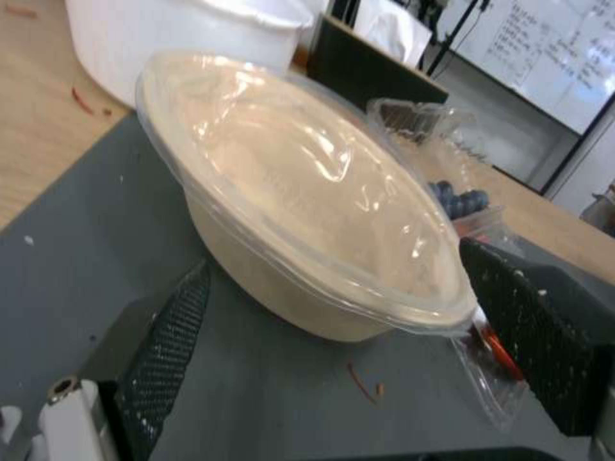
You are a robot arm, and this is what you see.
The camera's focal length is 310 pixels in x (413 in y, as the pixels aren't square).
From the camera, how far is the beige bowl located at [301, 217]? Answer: 20.9cm
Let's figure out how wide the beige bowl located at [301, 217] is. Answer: 13.3cm
